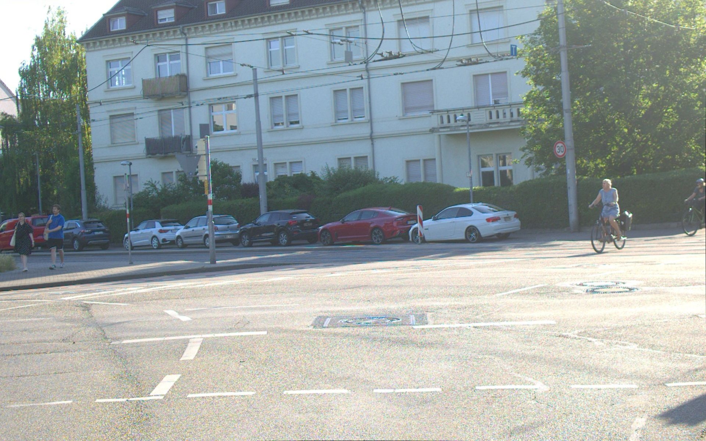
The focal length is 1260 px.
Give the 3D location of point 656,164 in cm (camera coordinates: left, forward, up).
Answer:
(-1212, 4987, 203)

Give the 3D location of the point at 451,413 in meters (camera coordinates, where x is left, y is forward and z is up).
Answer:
(-0.68, 8.52, -1.33)

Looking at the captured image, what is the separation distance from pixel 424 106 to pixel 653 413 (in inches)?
2465

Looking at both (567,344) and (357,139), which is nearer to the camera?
(567,344)

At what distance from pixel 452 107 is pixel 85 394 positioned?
2383 inches

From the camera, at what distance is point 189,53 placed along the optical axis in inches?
3097

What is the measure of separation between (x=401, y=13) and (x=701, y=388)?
6274 cm

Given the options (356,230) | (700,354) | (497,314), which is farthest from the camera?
(356,230)

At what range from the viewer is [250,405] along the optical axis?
8.97 metres

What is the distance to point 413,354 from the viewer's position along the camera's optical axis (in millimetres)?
11583

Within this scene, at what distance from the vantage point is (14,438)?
27.1ft

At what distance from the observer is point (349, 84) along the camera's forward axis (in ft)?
239

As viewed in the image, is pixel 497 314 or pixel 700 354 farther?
pixel 497 314

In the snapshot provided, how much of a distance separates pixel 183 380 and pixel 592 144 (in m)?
39.8

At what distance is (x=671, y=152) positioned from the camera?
4751cm

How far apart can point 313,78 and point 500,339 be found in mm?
62523

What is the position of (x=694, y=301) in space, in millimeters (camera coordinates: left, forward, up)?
(-4155, 15248, -1025)

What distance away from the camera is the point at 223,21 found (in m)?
76.5

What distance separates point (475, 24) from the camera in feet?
225

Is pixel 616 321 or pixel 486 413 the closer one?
pixel 486 413

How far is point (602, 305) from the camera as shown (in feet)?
49.8

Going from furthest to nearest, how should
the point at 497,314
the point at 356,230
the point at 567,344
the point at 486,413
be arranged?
the point at 356,230, the point at 497,314, the point at 567,344, the point at 486,413

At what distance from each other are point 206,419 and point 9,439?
1296mm
